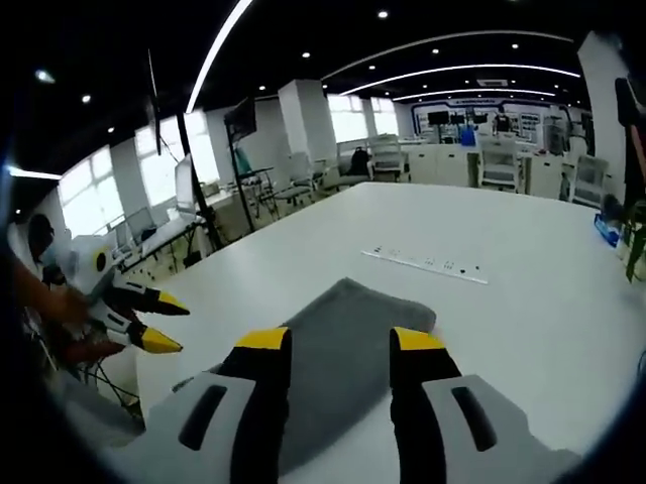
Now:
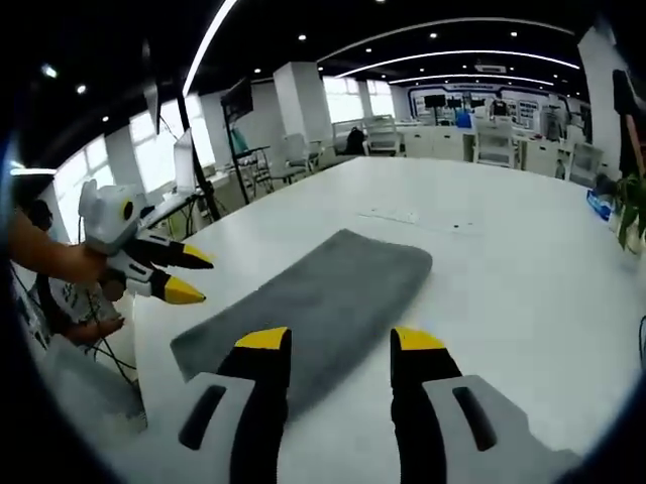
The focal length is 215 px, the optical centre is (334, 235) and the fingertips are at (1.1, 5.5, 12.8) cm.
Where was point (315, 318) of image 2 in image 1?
[315, 374]
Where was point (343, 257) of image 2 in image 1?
[344, 312]
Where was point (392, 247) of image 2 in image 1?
[395, 302]
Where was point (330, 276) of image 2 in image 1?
[330, 333]
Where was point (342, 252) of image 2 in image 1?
[343, 306]
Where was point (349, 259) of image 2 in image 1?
[351, 314]
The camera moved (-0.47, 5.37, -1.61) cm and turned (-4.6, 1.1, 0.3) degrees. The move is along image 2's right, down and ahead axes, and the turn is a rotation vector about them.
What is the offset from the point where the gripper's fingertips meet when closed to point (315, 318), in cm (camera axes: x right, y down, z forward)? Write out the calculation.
In image 1: (315, 374)
Lens distortion: too large to triangulate
Estimated depth ≈ 24.8 cm
Right of the camera ≈ -2.4 cm
Down from the camera ≈ 10.1 cm
Offset = (right, down, depth) − fingertips = (-2.4, 10.1, 24.8) − (1.1, 5.5, 12.8) = (-3.5, 4.6, 12.0) cm
If I closed now, would that point be between the fingertips? no
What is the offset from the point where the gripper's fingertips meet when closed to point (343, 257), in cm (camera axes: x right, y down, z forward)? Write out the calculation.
In image 1: (344, 312)
Lens distortion: too large to triangulate
Estimated depth ≈ 33.3 cm
Right of the camera = (x − centre x) × depth / focal length = (343 − 334) × 33.3 / 215 = 1.4 cm
Down from the camera = (y − centre y) × depth / focal length = (257 − 235) × 33.3 / 215 = 3.4 cm
Offset = (right, down, depth) − fingertips = (1.4, 3.4, 33.3) − (1.1, 5.5, 12.8) = (0.3, -2.1, 20.5) cm
If I closed now, would that point be between the fingertips? no
